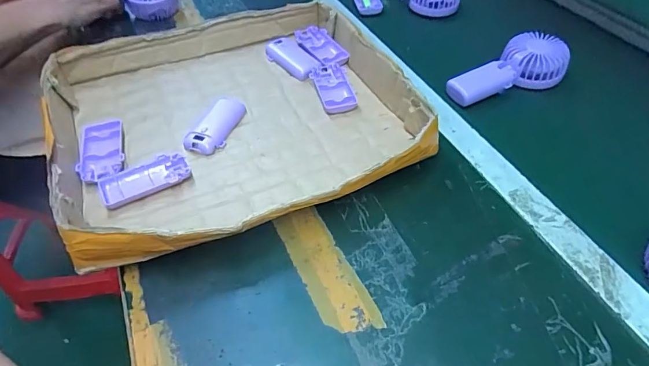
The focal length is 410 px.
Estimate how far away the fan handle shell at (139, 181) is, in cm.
45.5
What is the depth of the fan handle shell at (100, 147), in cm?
47.8
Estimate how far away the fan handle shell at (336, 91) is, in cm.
56.5
